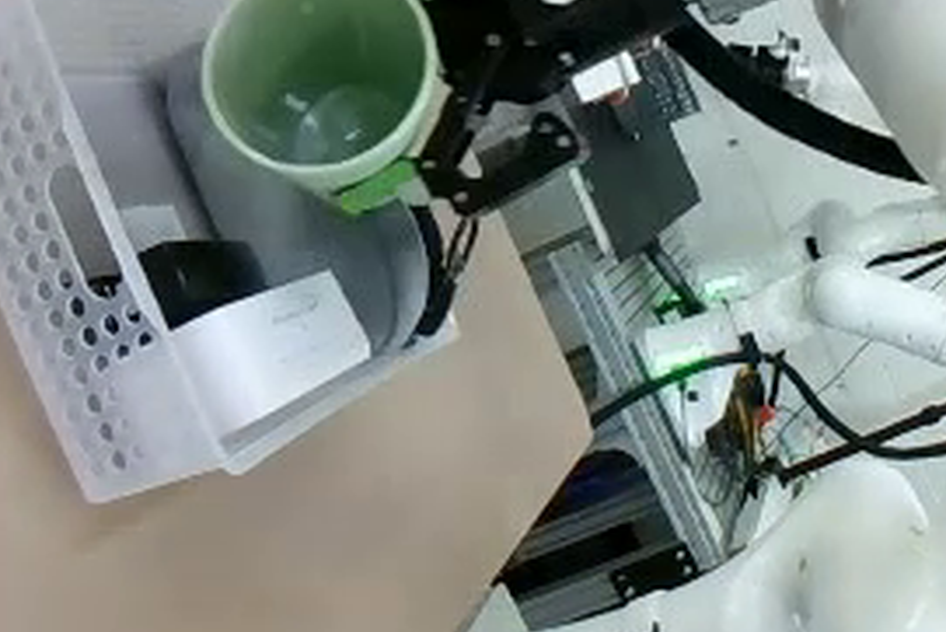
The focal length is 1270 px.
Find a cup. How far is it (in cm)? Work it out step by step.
Location: (322, 64)
Endpoints: (222, 18), (434, 124)
Size in the image = √((434 − 222)² + (124 − 18)²) = 237 px
Actual size ≈ 9.4 cm
Depth = focal length × actual size ÷ size in the image = 1270 × 9.4 ÷ 237 = 50.4 cm
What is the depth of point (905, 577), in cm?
84.2
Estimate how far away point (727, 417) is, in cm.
264.1
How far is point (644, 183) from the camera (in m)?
2.348
